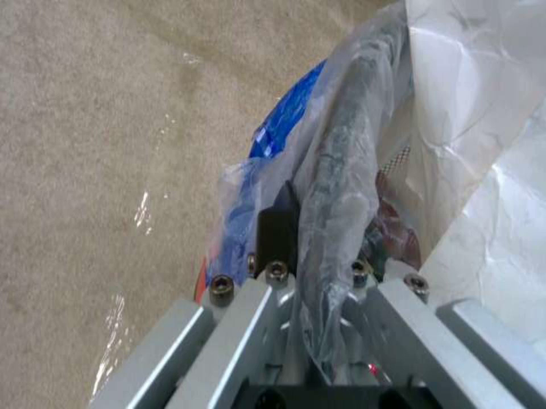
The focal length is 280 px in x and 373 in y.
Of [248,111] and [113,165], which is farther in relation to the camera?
[248,111]

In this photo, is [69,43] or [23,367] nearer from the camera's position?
[23,367]

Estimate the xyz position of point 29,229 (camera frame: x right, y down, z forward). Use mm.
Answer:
(-367, 30, 420)

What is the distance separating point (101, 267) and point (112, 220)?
2.40 inches

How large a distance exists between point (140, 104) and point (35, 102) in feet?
0.535

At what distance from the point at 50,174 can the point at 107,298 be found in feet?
0.593

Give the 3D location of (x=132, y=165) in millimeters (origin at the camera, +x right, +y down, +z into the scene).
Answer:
(-254, -52, 509)

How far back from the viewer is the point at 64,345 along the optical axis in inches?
15.76

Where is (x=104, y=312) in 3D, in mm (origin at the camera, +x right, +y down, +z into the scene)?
(-258, 127, 428)

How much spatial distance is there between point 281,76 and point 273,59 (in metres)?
0.043

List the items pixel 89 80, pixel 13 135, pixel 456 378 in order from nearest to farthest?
pixel 456 378 < pixel 13 135 < pixel 89 80

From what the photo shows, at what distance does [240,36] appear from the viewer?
0.746 meters

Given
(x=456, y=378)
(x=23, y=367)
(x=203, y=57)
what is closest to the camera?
(x=456, y=378)

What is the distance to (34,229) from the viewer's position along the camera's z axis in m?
0.422

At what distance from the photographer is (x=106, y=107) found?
1.711 feet

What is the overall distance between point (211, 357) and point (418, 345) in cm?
4.9

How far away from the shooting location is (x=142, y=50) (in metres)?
0.594

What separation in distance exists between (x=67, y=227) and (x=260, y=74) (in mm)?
502

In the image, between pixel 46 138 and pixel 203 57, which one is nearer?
pixel 46 138

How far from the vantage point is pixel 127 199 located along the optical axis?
48.8 cm

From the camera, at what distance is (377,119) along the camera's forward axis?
0.122 m

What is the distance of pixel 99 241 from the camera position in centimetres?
45.1

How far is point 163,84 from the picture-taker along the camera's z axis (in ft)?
1.938
